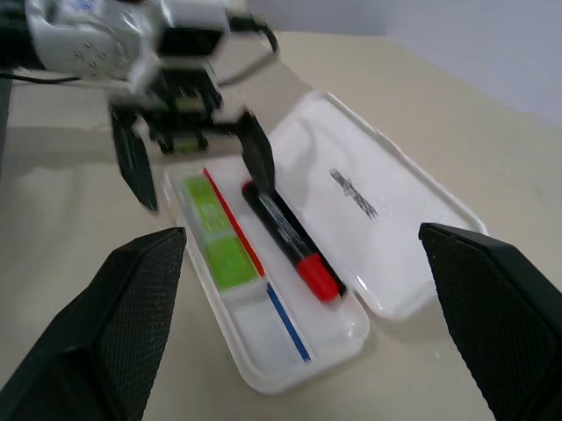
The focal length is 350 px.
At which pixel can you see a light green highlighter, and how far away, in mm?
(216, 240), 253 mm

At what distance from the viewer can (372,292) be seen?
233 millimetres

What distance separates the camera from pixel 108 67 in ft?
0.927

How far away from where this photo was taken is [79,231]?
0.248m

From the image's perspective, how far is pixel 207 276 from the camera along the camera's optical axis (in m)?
0.232

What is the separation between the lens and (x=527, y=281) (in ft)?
0.209

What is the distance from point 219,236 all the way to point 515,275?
0.688 feet

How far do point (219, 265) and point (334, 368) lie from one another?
0.322ft

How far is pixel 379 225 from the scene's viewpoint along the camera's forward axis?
0.256 m

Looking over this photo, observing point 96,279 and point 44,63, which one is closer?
point 96,279

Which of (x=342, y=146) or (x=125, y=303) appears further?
(x=342, y=146)

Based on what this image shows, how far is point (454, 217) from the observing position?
0.227m

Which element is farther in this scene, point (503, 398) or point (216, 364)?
point (216, 364)

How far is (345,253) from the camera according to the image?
10.06 inches

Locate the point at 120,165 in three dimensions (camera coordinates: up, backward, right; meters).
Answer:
(0.028, -0.215, -0.097)

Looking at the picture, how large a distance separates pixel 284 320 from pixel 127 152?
0.145 meters

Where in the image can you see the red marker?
[290, 240]

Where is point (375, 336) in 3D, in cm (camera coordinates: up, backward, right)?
(-8.0, -21.8, 6.3)

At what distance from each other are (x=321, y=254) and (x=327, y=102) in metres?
0.141
